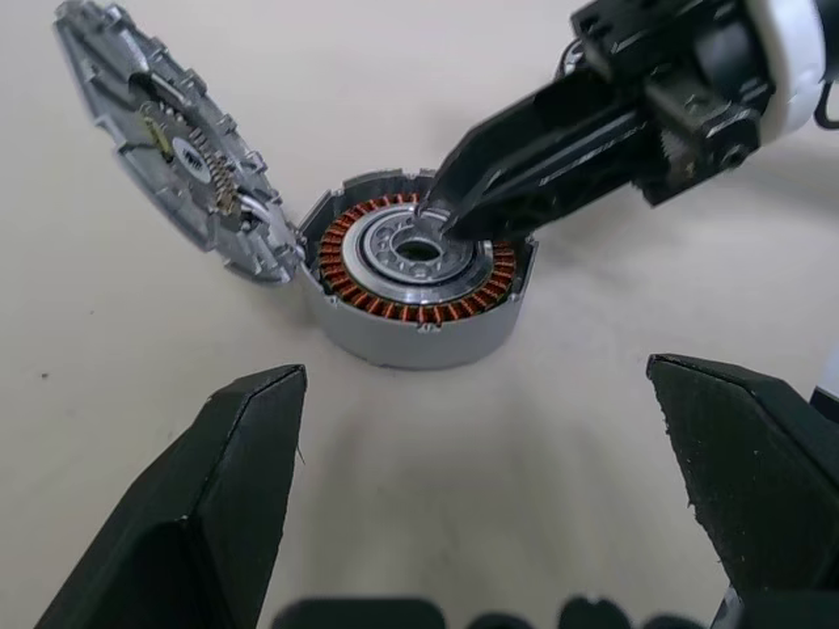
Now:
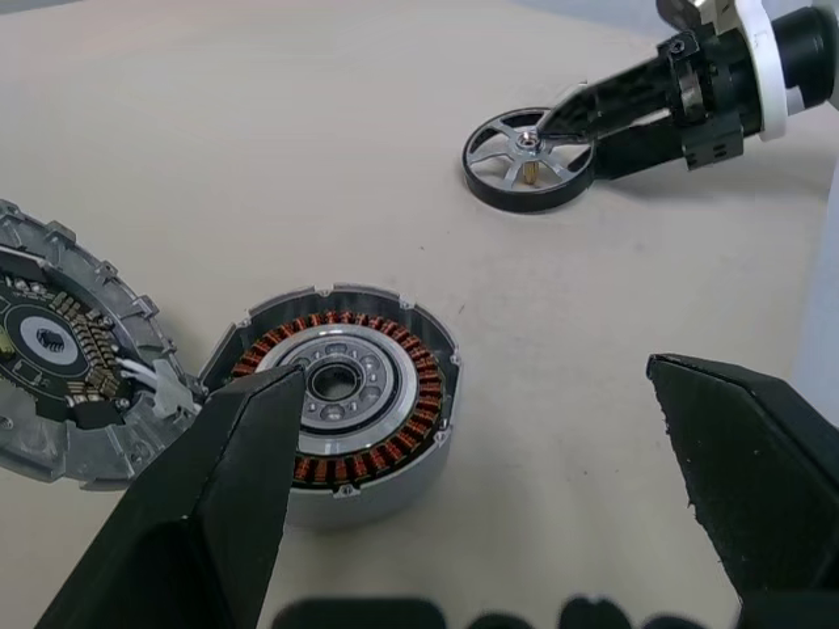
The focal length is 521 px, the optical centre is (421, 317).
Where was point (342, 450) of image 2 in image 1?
[424, 300]
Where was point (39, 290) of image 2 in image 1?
[182, 121]
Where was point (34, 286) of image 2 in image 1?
[178, 116]
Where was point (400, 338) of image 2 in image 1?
hidden
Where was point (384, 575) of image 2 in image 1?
[450, 417]
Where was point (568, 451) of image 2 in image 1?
[624, 341]
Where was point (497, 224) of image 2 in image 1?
hidden
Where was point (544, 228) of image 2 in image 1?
hidden
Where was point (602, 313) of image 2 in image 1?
[667, 231]
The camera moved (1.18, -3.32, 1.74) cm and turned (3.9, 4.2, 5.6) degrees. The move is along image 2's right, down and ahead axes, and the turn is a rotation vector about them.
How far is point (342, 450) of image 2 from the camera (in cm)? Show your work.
In image 1: (424, 300)
Lens distortion: small
Corrected for the turn = (424, 300) rotated by (-3.9, -4.2, -5.6) degrees = (386, 337)
Parallax in y = 337 - 450 = -113 px
Pixels from centre = 337 - 317 = 20 px
Depth = (focal length * move down - pixels from centre * move ahead) / parallax = (521 * (-3.32) - 20 * 1.74) / (-113) = (-1729.72 - 34.8) / (-113) = -1764.52 / (-113) = 15.6 cm
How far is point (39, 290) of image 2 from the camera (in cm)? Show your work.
In image 1: (182, 121)
Lens distortion: small
Corrected for the turn = (182, 121) rotated by (-3.9, -4.2, -5.6) degrees = (123, 180)
Parallax in y = 180 - 290 = -110 px
Pixels from centre = 180 - 317 = -137 px
Depth = (focal length * move down - pixels from centre * move ahead) / parallax = (521 * (-3.32) - (-137) * 1.74) / (-110) = (-1729.72 - (-238.38)) / (-110) = -1491.34 / (-110) = 13.6 cm
